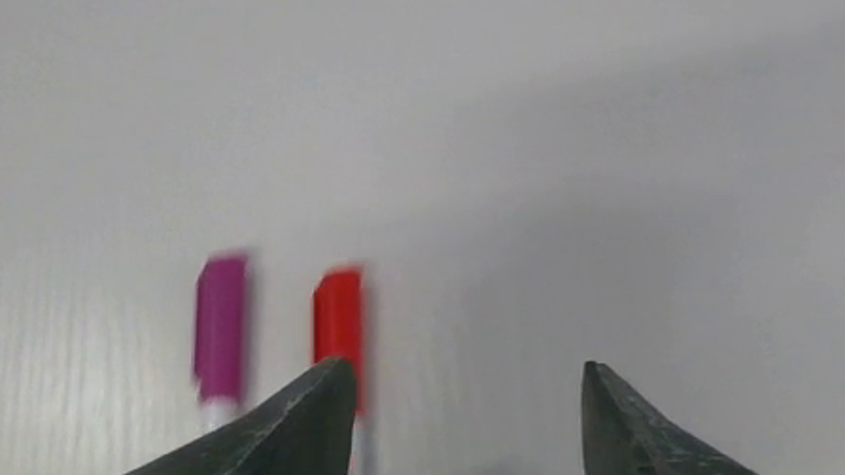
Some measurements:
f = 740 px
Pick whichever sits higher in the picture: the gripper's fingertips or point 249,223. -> Point 249,223.
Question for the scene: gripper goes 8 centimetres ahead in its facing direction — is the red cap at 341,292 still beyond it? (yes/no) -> No.
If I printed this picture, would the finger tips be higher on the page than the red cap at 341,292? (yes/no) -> No.
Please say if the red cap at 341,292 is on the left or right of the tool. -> Left.
